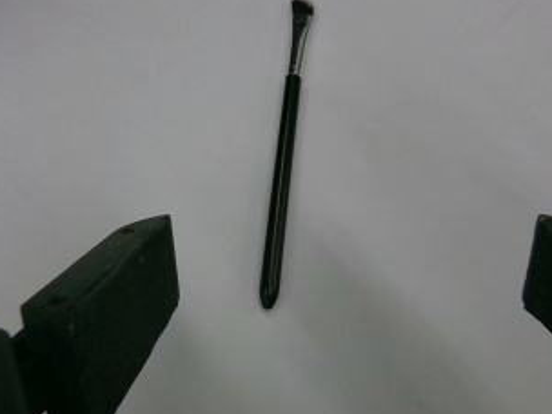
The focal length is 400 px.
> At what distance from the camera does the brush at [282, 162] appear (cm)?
roughly 16.4 centimetres
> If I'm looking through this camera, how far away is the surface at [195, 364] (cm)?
roughly 13.7 centimetres
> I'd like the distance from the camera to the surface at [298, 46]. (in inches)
roughly 7.4 inches
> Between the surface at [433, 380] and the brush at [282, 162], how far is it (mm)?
roughly 100 millimetres
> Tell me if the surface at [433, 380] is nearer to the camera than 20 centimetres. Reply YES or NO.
YES
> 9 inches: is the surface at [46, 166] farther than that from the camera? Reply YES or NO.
NO
